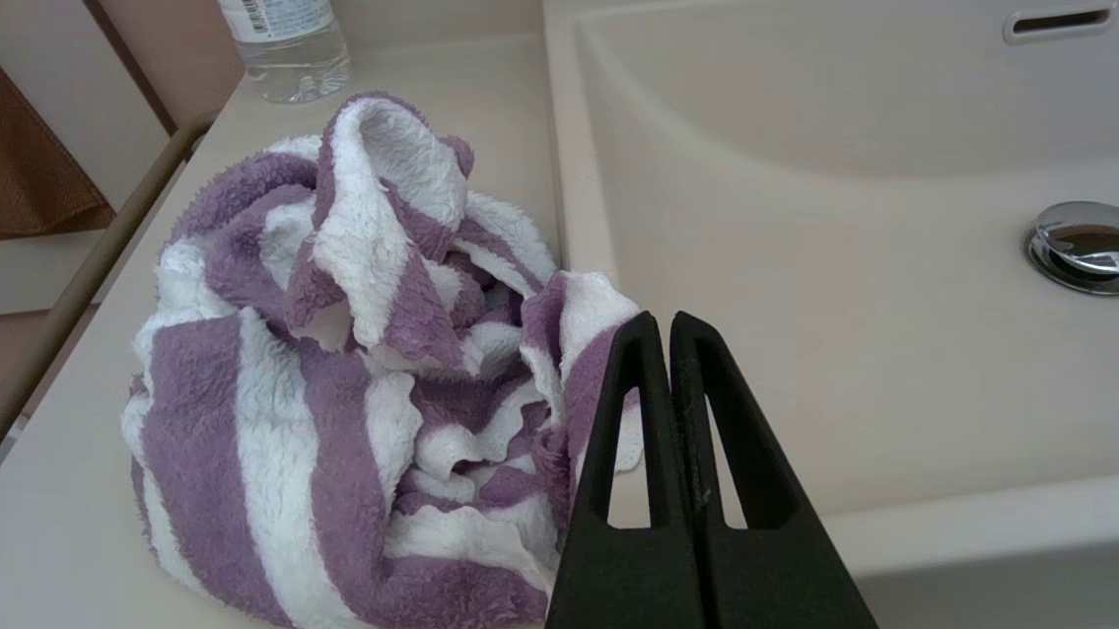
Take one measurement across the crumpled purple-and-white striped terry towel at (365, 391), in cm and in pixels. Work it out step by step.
Real size ≈ 14.6 cm
Edges: (293, 628), (444, 137)
Size in the image = sqrt((444 - 293)^2 + (628 - 137)^2) = 514 px
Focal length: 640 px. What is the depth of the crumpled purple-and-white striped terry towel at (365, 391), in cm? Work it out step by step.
Depth = focal length * real size / size in the image = 640 * 14.6 / 514 = 18.2 cm
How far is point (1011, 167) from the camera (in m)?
0.40
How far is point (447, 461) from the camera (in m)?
0.18
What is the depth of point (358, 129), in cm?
16.6
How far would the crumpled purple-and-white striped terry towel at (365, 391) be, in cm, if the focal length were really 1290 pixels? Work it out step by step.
Depth = focal length * real size / size in the image = 1290 * 14.6 / 514 = 36.6 cm
